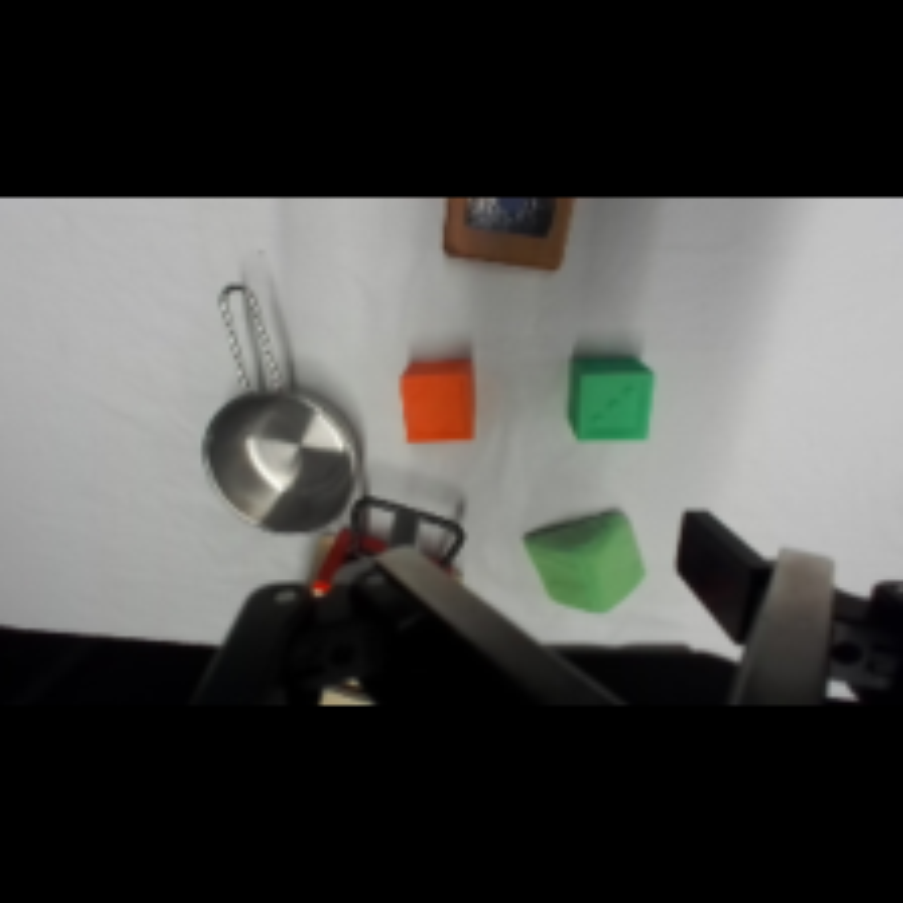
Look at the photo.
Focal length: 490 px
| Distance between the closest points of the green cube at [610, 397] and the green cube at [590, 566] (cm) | 9 centimetres |
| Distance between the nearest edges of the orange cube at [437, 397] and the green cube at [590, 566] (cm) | 13 centimetres |
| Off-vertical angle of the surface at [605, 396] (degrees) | 89 degrees |
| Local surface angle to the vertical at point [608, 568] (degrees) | 56 degrees |
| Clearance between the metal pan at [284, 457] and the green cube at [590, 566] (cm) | 17 centimetres |
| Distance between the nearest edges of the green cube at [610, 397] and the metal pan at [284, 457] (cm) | 18 centimetres |
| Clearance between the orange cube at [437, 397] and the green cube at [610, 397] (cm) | 8 centimetres |
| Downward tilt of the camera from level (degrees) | 69 degrees |
